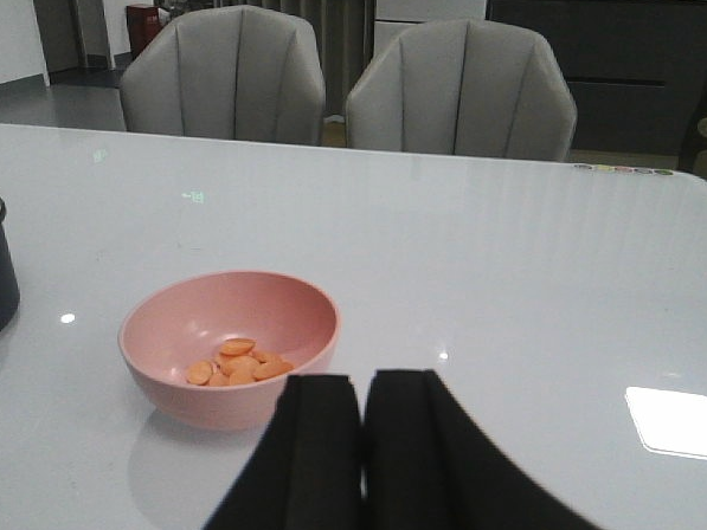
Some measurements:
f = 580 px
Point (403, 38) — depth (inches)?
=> Approx. 47.6 in
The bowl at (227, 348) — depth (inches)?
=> Approx. 16.1 in
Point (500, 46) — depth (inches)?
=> Approx. 46.8 in
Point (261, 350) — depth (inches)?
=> Approx. 16.4 in
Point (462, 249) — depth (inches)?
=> Approx. 23.4 in
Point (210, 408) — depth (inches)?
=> Approx. 12.9 in
